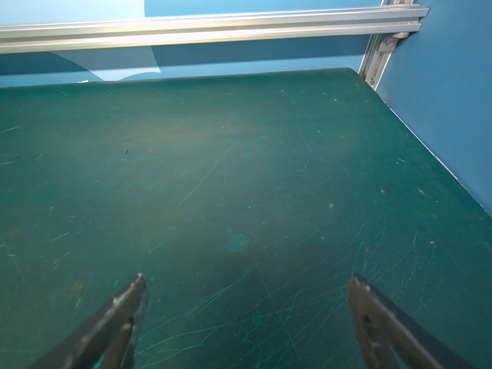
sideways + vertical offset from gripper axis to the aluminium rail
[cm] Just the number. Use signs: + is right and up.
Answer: -11.9, 13.7
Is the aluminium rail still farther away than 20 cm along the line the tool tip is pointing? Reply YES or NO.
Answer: YES.
